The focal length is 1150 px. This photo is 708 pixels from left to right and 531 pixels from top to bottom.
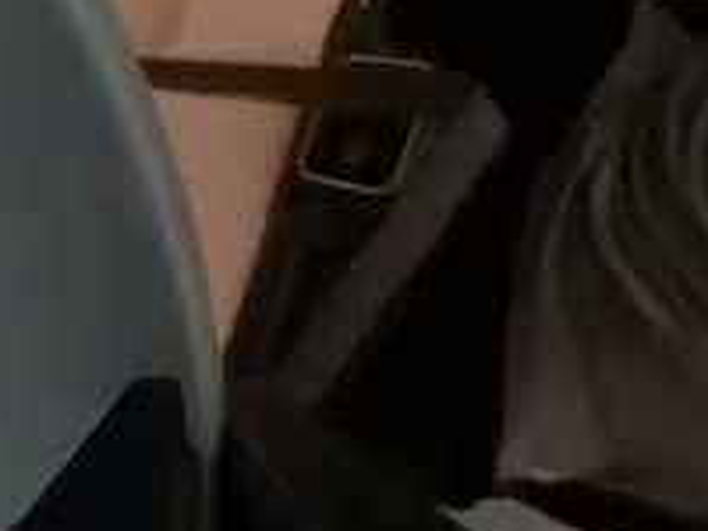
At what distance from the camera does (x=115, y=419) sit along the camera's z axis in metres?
0.091

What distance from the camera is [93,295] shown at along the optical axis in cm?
11.5

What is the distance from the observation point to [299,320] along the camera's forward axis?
415 mm

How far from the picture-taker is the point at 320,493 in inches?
3.15

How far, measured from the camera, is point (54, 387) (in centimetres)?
12.0

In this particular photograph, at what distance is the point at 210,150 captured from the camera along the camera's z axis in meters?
0.392

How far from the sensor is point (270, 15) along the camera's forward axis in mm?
402

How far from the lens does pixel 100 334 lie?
4.60 inches
